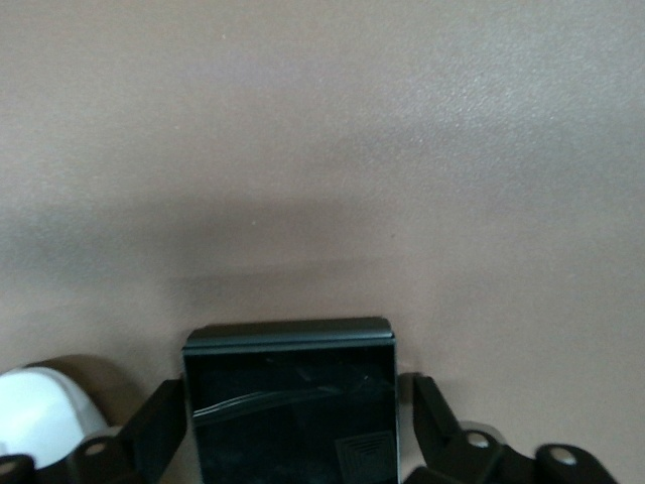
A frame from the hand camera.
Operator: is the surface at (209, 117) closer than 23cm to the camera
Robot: Yes.
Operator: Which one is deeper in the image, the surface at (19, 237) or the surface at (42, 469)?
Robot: The surface at (19, 237).
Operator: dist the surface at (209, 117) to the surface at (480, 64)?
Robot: 9.1cm.
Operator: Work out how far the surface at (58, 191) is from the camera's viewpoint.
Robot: 13.6cm.
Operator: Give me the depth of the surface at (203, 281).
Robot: 14.0cm.
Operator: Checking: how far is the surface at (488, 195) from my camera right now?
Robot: 13.2cm.
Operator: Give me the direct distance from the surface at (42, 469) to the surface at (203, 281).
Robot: 6.7cm.
